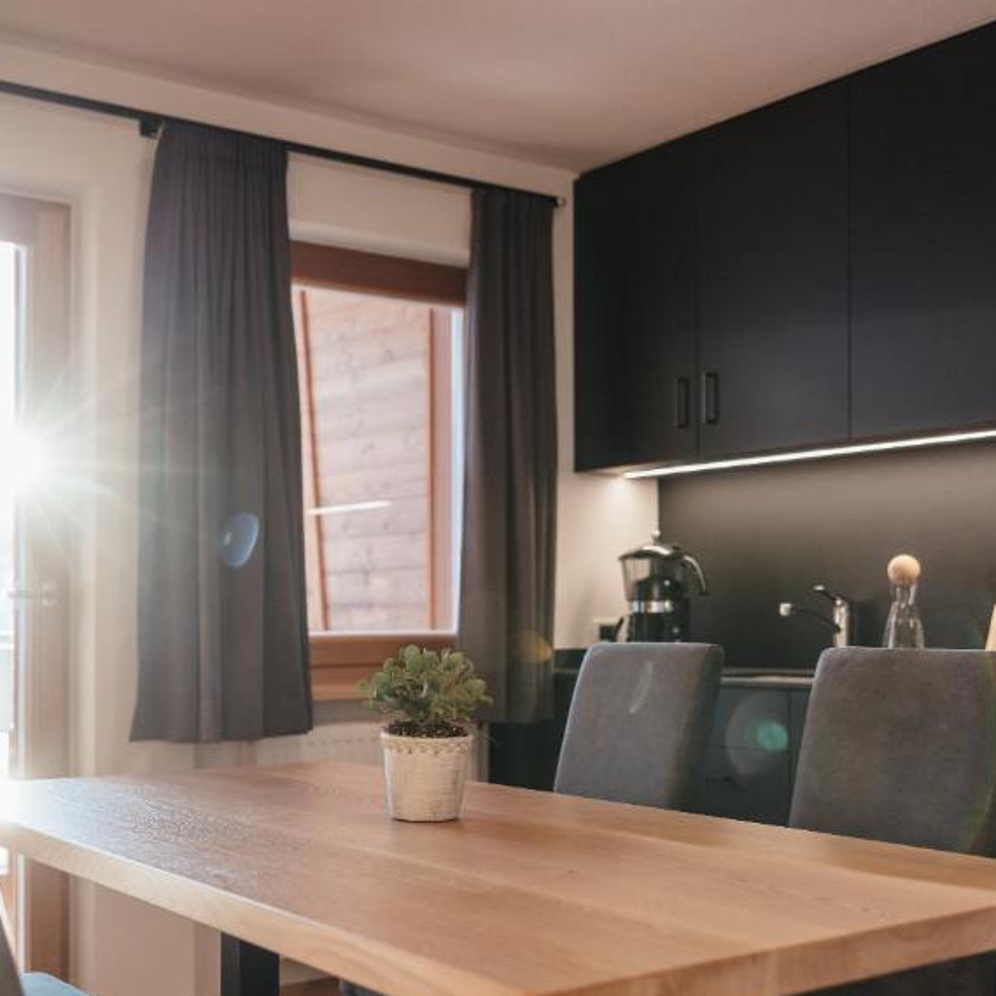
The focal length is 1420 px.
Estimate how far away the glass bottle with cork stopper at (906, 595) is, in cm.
368.1
